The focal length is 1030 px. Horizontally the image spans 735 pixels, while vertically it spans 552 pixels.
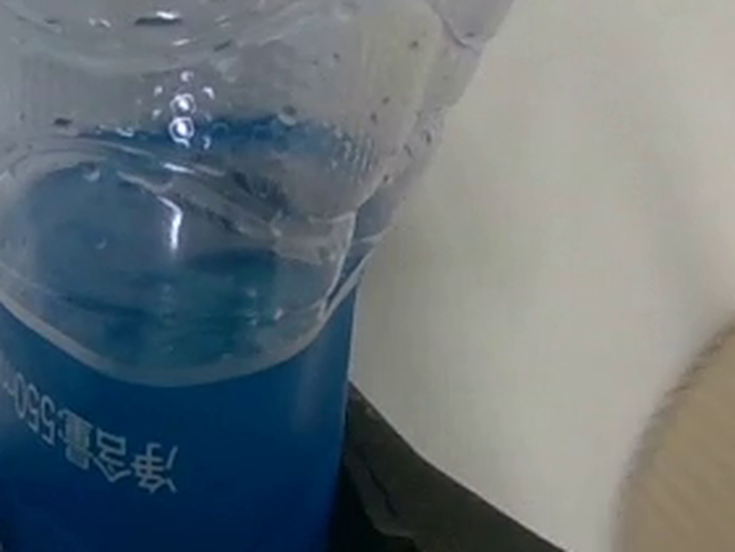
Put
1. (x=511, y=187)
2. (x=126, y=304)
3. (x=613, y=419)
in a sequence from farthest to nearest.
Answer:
(x=613, y=419) > (x=511, y=187) > (x=126, y=304)

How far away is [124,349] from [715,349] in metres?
0.135

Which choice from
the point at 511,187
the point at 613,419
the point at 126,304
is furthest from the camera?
the point at 613,419

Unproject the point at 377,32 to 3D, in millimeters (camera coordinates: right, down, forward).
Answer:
(1, -23, 97)

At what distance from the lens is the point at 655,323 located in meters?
0.186

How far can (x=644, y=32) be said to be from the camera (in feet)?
0.532

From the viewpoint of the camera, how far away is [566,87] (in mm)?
162

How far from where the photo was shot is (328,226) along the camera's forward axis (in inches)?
3.76

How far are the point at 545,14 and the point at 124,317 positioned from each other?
93 mm

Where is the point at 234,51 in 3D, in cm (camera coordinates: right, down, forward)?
(-1.2, -2.0, 9.1)

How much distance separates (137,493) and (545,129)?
0.097 metres

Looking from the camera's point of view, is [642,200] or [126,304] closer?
[126,304]

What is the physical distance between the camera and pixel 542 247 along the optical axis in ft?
0.568

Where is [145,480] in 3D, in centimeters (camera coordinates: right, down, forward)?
(-2.0, 1.8, 9.0)

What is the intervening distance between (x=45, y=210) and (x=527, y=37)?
0.090 m

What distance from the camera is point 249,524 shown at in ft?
0.310

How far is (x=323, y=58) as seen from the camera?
9.4 centimetres

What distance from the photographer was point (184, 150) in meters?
0.089

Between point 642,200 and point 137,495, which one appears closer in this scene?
point 137,495

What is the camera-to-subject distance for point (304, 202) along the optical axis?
0.093 meters

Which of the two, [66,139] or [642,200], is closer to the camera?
[66,139]

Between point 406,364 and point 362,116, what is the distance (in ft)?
0.275
